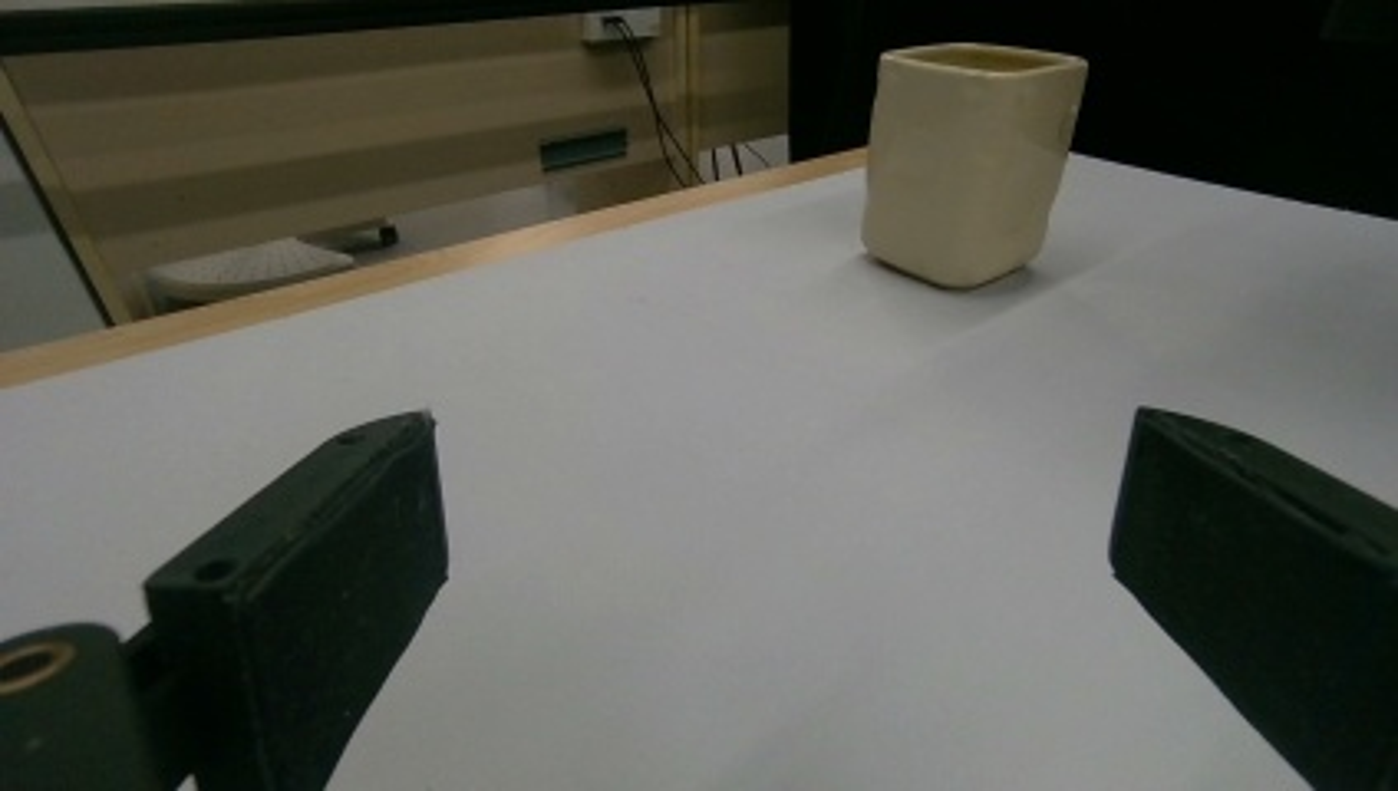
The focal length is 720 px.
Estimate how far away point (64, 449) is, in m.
0.266
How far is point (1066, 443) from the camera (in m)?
0.267
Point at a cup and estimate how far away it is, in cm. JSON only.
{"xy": [977, 103], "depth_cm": 32.1}
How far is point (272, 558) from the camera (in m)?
0.063
